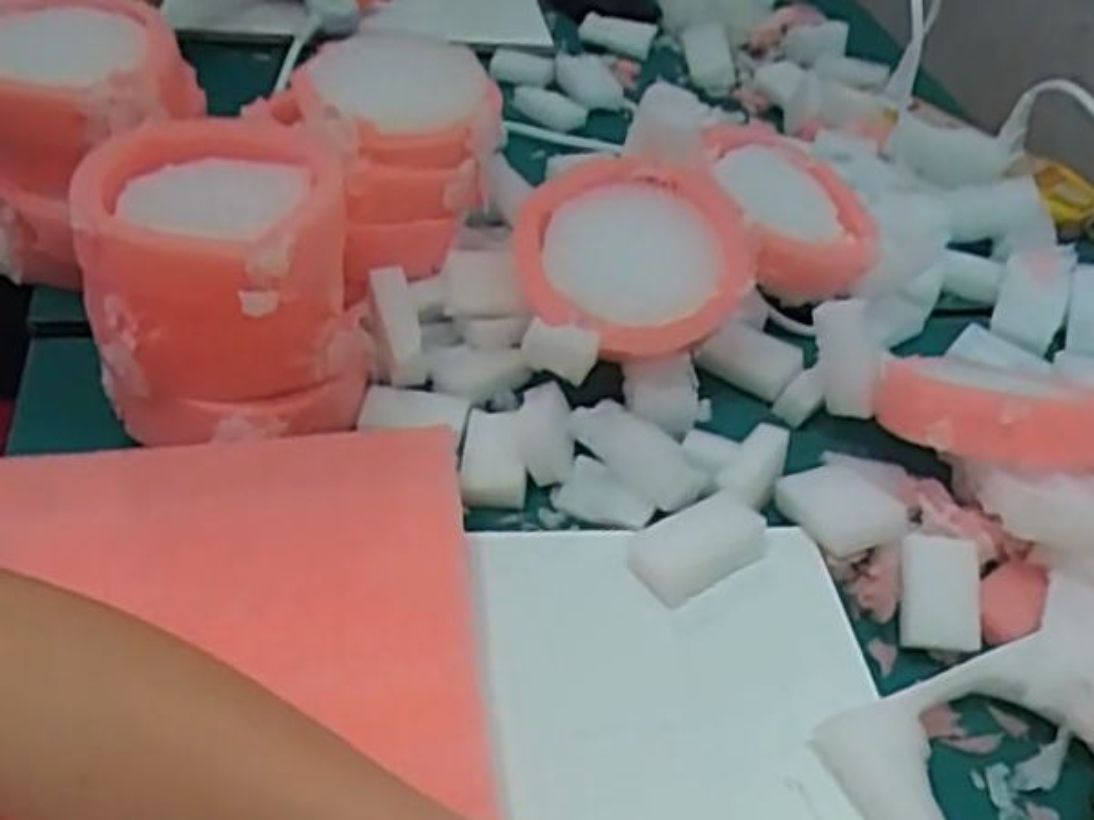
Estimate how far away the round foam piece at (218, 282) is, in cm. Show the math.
Edge pixels: (216, 119), (216, 441)
True size ≈ 12.9 cm
Apparent size = 441 - 119 = 322 px
Focal length ≈ 1130 px
Distance from the camera = focal length × true size / apparent size = 1130 × 12.9 / 322 = 45.3 cm
